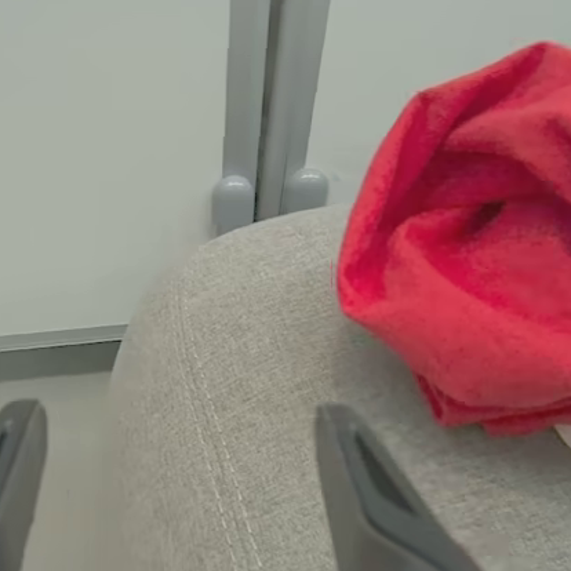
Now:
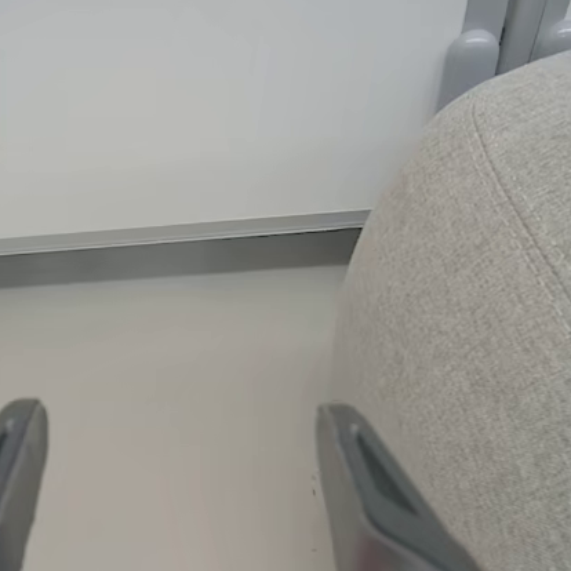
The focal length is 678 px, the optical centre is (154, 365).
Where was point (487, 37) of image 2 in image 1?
[243, 182]
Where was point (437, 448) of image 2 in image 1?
[136, 565]
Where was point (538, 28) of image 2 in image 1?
[284, 174]
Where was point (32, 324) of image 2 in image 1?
out of view
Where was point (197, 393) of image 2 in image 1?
hidden
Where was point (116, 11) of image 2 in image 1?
out of view
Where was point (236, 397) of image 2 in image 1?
[47, 501]
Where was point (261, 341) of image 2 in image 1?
[72, 444]
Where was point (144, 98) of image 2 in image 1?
out of view
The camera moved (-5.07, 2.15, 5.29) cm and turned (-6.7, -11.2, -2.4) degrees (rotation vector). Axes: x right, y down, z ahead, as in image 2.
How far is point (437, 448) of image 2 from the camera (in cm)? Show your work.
Match in image 1: (136, 565)
Lens distortion: small
Corrected for the turn = (136, 565) rotated by (6.7, 11.2, 2.4) degrees = (262, 485)
Shift in x = 262 - 437 = -175 px
Pixels from centre = 262 - 154 = 108 px
Depth = (focal length * move right - pixels from centre * move ahead) / shift = (678 * (-5.07) - 108 * 5.29) / (-175) = (-3437.46 - 571.32) / (-175) = -4008.78 / (-175) = 22.9 cm
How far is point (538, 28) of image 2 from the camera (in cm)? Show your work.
Match in image 1: (284, 174)
Lens distortion: too large to triangulate
Estimated depth: about 50.6 cm
